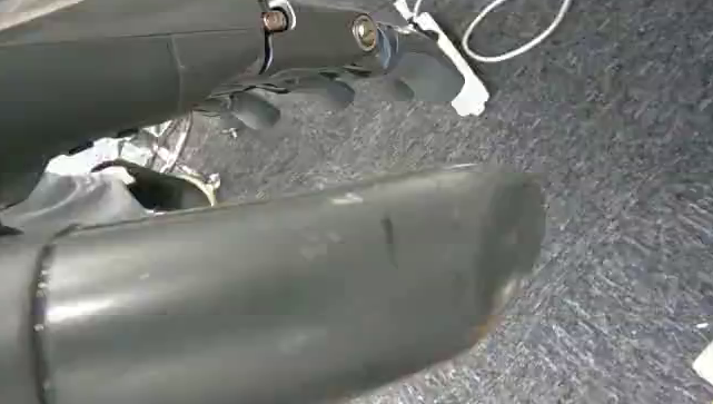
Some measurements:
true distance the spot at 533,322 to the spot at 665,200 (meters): 0.20
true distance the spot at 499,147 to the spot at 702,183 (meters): 0.23
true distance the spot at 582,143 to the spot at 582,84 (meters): 0.08
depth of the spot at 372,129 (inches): 31
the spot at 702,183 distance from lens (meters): 0.53
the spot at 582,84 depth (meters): 0.63
